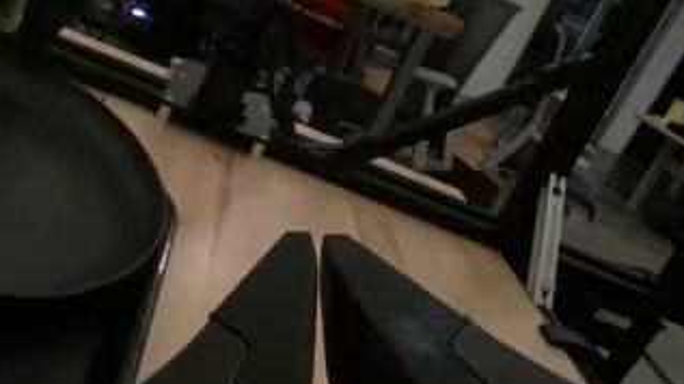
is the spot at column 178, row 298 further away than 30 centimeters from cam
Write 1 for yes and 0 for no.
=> 1
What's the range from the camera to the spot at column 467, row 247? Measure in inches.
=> approx. 32.6 inches
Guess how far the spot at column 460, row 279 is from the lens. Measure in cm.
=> approx. 72.4 centimeters
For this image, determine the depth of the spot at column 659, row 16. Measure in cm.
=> approx. 77.6 centimeters
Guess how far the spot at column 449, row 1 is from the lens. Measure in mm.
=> approx. 2766 millimeters
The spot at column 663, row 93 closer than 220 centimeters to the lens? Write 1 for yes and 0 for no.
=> 0
